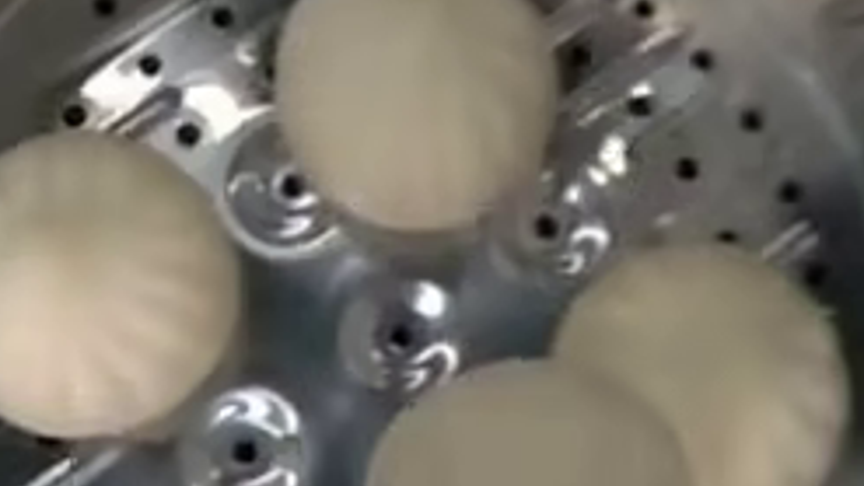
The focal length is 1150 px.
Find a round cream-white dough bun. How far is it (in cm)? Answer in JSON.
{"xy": [82, 260], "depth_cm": 26.5}
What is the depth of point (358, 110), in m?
0.29
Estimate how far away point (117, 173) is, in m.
0.28
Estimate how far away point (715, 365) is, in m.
0.27
